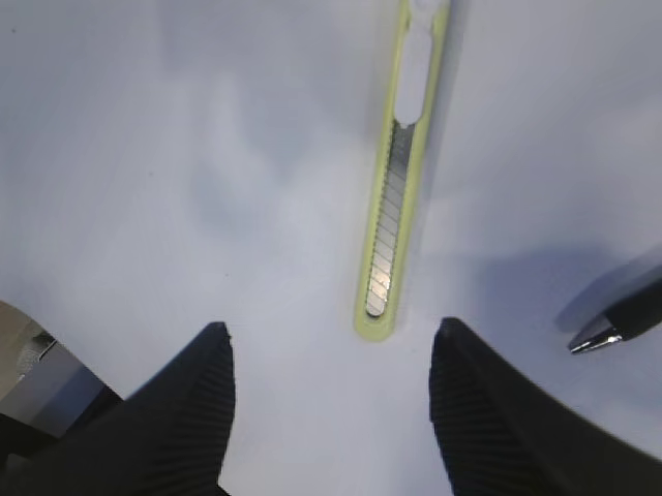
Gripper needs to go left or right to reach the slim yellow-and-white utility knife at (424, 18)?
right
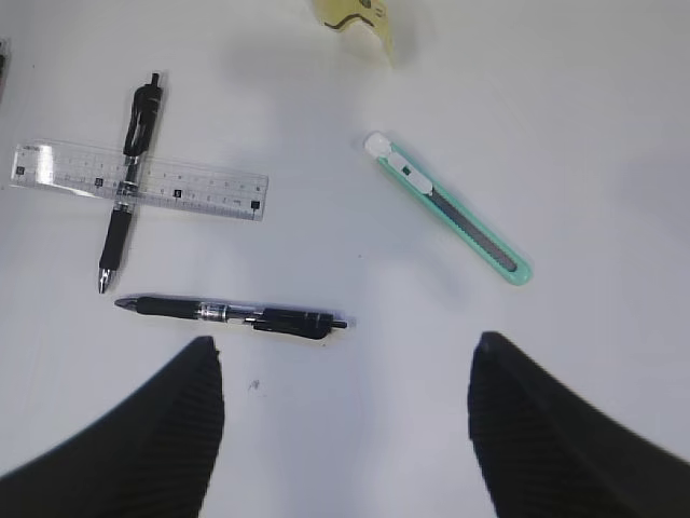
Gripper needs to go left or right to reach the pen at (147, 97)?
left
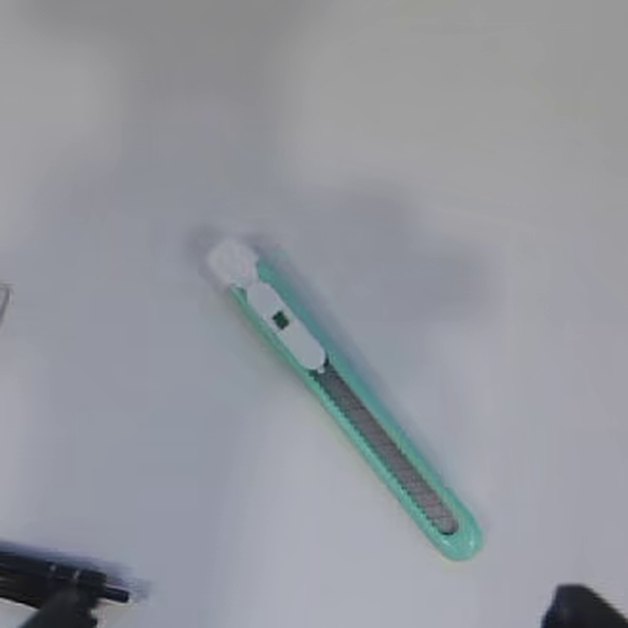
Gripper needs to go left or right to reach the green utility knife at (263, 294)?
left
